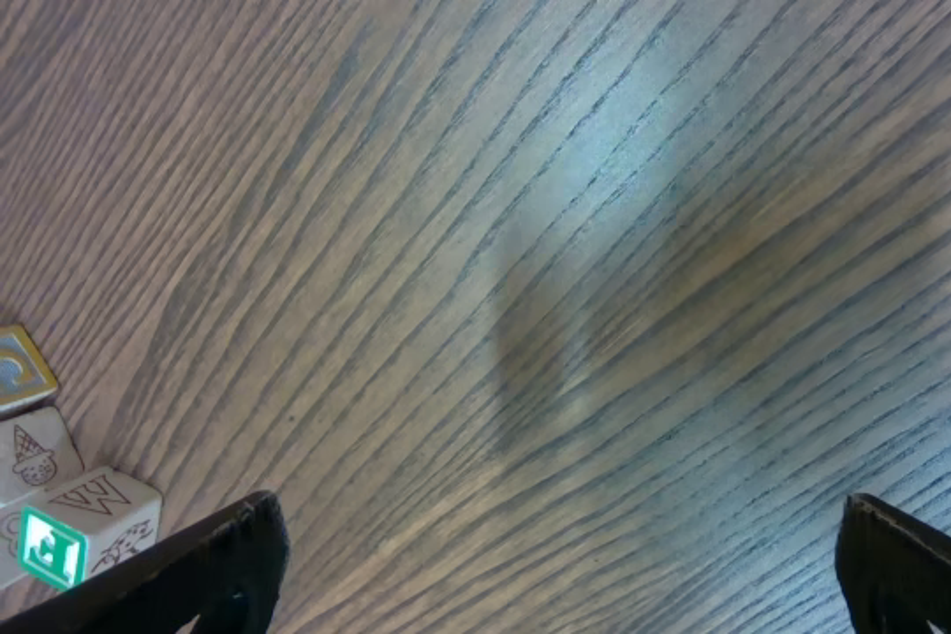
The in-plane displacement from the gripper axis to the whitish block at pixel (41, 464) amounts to 21 centimetres left and 8 centimetres down.
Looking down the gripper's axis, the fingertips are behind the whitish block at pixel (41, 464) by 11 centimetres.
